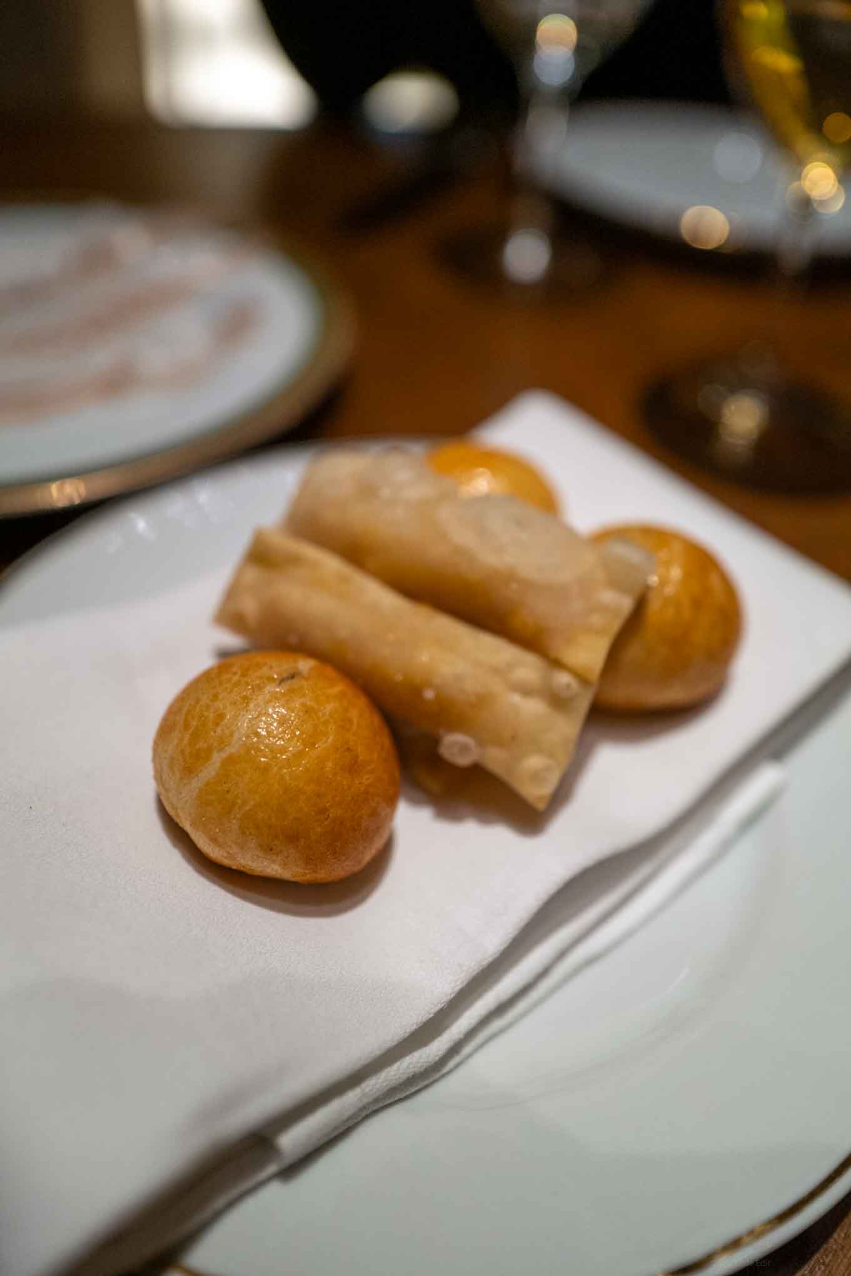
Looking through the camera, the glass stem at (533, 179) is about 58.0 centimeters away.
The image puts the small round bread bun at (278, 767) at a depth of 22.6 centimeters.
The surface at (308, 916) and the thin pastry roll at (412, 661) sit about 5.4 centimeters from each other.
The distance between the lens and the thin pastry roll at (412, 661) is 25.1 centimeters.
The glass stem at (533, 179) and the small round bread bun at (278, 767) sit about 43.2 centimeters from each other.
